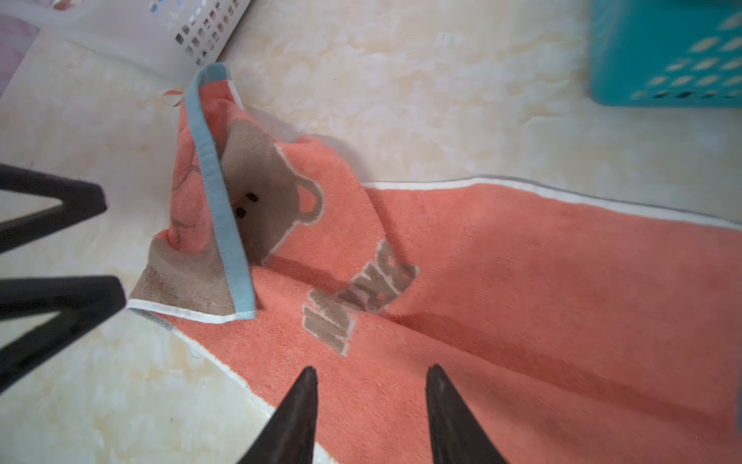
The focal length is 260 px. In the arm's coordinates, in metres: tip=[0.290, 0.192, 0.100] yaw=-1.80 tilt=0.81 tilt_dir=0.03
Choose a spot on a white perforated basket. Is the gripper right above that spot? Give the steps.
White perforated basket: pixel (171, 36)
Going straight down, the gripper lands at: (396, 355)
Error right in the picture ≈ -0.182 m
Error up in the picture ≈ 0.245 m
Picture right, in the arm's axes = (cos(yaw), sin(yaw)) = (cos(-1.80), sin(-1.80)) = (-0.227, -0.974)
Picture up, in the arm's axes = (-sin(yaw), cos(yaw)) = (0.974, -0.227)
Move = error right * picture right + error up * picture up = -0.182 * (-0.227, -0.974) + 0.245 * (0.974, -0.227) = (0.280, 0.122) m
Target = tip + move = (0.290, 0.192) + (0.280, 0.122) = (0.570, 0.314) m
Length of the move = sqrt(0.280^2 + 0.122^2) = 0.305 m
Lined up (within 0.02 m)? 0.305 >= 0.02, so no
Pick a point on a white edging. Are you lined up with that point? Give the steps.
White edging: pixel (630, 208)
Going straight down, the gripper lands at: (396, 355)
Error right in the picture ≈ 0.148 m
Error up in the picture ≈ 0.081 m
Picture right, in the arm's axes = (cos(yaw), sin(yaw)) = (cos(-1.80), sin(-1.80)) = (-0.227, -0.974)
Picture up, in the arm's axes = (-sin(yaw), cos(yaw)) = (0.974, -0.227)
Move = error right * picture right + error up * picture up = 0.148 * (-0.227, -0.974) + 0.081 * (0.974, -0.227) = (0.045, -0.163) m
Target = tip + move = (0.290, 0.192) + (0.045, -0.163) = (0.335, 0.029) m
Length of the move = sqrt(0.045^2 + (-0.163)^2) = 0.169 m
Lined up (within 0.02 m)? 0.169 >= 0.02, so no
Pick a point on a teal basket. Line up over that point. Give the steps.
Teal basket: pixel (666, 47)
Going straight down, the gripper lands at: (396, 355)
Error right in the picture ≈ 0.140 m
Error up in the picture ≈ 0.133 m
Picture right, in the arm's axes = (cos(yaw), sin(yaw)) = (cos(-1.80), sin(-1.80)) = (-0.227, -0.974)
Picture up, in the arm's axes = (-sin(yaw), cos(yaw)) = (0.974, -0.227)
Move = error right * picture right + error up * picture up = 0.140 * (-0.227, -0.974) + 0.133 * (0.974, -0.227) = (0.098, -0.167) m
Target = tip + move = (0.290, 0.192) + (0.098, -0.167) = (0.388, 0.025) m
Length of the move = sqrt(0.098^2 + (-0.167)^2) = 0.194 m
Already lined up (within 0.02 m)? 0.194 >= 0.02, so no
